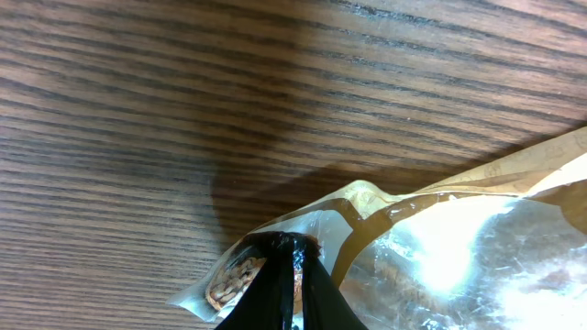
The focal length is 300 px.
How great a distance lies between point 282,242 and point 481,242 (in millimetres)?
66

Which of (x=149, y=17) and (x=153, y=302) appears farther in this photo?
(x=153, y=302)

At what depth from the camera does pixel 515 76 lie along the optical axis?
0.254ft

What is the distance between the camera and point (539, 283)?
0.106 metres

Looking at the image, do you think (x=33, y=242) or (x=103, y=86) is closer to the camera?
(x=103, y=86)

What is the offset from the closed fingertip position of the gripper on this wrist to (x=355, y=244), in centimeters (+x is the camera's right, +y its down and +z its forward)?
(2.1, -0.8, 0.0)

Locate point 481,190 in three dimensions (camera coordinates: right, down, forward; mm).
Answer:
(56, 7, 88)

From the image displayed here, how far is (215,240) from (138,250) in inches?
1.08

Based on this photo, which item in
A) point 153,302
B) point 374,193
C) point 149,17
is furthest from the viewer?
point 153,302

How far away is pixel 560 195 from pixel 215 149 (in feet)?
0.347

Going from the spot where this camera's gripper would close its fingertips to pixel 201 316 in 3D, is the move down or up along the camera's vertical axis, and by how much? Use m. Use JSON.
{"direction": "down", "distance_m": 0.025}

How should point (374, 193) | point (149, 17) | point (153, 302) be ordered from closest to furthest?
point (149, 17)
point (374, 193)
point (153, 302)

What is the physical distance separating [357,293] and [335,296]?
0.041 metres

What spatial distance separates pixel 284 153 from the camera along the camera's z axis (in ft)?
0.282

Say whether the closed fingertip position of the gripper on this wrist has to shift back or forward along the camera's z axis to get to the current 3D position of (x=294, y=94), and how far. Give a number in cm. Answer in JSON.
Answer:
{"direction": "back", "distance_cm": 1.7}

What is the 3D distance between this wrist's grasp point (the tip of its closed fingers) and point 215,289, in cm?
3.2

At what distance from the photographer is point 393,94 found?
79 millimetres

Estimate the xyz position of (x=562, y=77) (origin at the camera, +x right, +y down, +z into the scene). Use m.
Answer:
(0.071, -0.023, 0.078)

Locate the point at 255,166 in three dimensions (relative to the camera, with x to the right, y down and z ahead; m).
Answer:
(-0.011, 0.000, 0.088)

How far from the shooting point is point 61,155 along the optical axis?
8.5 centimetres

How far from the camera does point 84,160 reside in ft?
0.281

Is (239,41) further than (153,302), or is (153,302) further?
(153,302)

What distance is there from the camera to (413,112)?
81 millimetres

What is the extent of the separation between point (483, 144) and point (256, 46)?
0.070 meters

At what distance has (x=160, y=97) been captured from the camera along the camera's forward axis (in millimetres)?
78

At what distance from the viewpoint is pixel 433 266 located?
101mm
